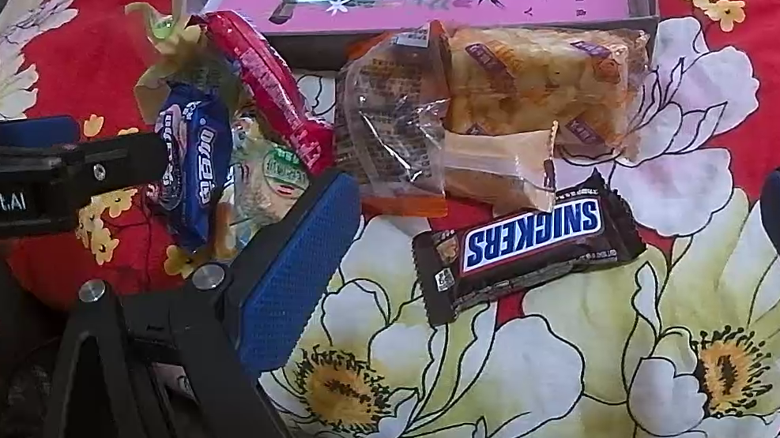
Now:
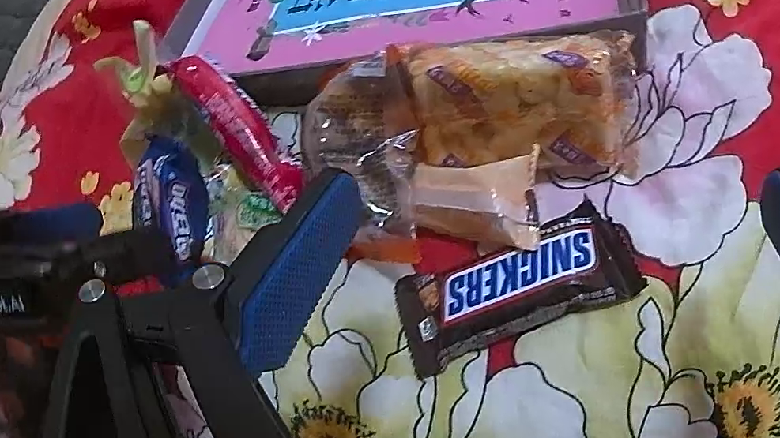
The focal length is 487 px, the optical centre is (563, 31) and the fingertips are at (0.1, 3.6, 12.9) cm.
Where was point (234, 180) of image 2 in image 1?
[256, 133]
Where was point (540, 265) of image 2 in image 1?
[553, 226]
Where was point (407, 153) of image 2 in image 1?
[438, 119]
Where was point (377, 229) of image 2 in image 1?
[406, 184]
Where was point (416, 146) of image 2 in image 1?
[446, 114]
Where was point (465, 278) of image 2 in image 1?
[485, 233]
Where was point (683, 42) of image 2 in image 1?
[683, 49]
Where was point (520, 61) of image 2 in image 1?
[550, 47]
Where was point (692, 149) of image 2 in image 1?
[687, 140]
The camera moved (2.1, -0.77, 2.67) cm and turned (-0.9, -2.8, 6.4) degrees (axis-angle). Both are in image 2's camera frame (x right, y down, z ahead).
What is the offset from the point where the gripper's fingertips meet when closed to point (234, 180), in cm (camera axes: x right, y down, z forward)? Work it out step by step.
In image 1: (256, 133)
Lens distortion: too large to triangulate
Depth by eye ~ 18.5 cm
Right of the camera ~ -15.7 cm
Down from the camera ~ 7.1 cm
From the fingertips = (right, down, depth) - fingertips = (-15.7, 7.1, 18.5) - (0.1, 3.6, 12.9) = (-15.8, 3.5, 5.6) cm
Would closing now pinch that exact spot? no
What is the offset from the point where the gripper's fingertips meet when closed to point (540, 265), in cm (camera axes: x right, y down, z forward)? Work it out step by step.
In image 1: (553, 226)
Lens distortion: large, but it has little effect on this depth
With the camera's turn undone = (553, 226) rotated by (0.9, 2.8, -6.4) degrees = (598, 216)
Parallax in x = 598 - 540 = 58 px
Pixels from centre = 598 - 563 = 35 px
Depth = (focal length * move right - pixels from centre * move ahead) / parallax = (487 * 2.1 - 35 * 2.67) / 58 = (1022.7 - 93.45) / 58 = 929.25 / 58 = 16.0 cm
Right of the camera ~ -0.8 cm
Down from the camera ~ 8.4 cm
From the fingertips = (right, down, depth) - fingertips = (-0.8, 8.4, 16.0) - (0.1, 3.6, 12.9) = (-0.9, 4.8, 3.1) cm
Would closing now pinch that exact spot? no
